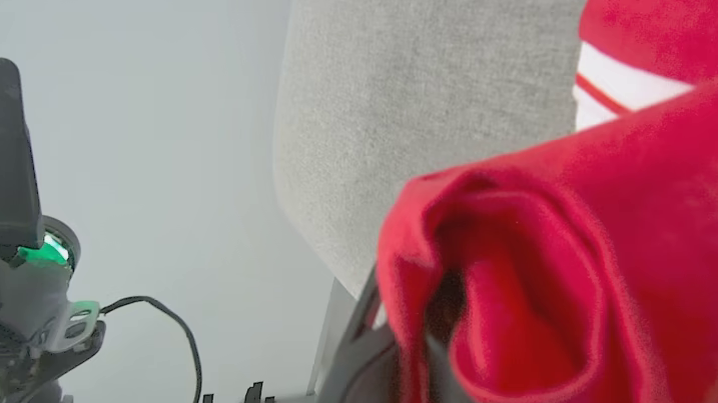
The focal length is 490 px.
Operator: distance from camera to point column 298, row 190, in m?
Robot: 0.402m.
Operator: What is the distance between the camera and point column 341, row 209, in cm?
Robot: 33.1cm.
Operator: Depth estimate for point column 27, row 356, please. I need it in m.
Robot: 0.197m.
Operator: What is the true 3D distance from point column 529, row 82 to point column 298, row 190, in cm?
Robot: 24.9cm.
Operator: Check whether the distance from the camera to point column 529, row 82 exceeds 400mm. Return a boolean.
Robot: False
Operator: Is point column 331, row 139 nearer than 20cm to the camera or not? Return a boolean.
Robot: False
